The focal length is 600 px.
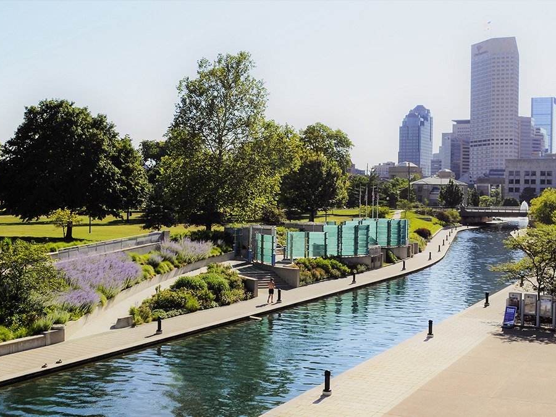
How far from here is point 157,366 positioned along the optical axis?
23.2 metres

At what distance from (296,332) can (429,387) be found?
36.6 feet

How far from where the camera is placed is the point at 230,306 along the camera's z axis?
35708 mm

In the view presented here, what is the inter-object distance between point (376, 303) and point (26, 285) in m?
22.6

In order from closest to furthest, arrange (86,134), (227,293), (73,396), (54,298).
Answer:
(73,396) < (54,298) < (227,293) < (86,134)

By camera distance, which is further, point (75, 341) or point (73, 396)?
point (75, 341)

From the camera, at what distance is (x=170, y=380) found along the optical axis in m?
21.5

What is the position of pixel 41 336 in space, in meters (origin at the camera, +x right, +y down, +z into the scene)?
(-10.07, 5.48, 24.87)

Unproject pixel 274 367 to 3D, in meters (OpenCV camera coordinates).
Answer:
(-0.14, 6.34, 23.73)

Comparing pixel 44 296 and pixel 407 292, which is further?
pixel 407 292

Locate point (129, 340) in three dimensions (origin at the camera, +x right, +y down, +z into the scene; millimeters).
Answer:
(-6665, 5904, 26391)

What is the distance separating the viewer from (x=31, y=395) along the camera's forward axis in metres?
19.3

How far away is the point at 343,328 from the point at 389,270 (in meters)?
25.4

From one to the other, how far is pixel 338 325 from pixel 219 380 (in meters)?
11.9

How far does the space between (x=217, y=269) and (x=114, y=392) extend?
21677mm

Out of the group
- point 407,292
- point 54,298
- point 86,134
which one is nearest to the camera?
point 54,298

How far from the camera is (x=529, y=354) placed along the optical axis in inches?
982

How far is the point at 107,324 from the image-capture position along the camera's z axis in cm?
2956

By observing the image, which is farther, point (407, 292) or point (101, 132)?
point (101, 132)

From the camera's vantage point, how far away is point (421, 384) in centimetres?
2031

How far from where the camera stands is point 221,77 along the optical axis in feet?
183

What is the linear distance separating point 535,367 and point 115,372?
15.7m

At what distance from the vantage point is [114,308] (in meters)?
32.8
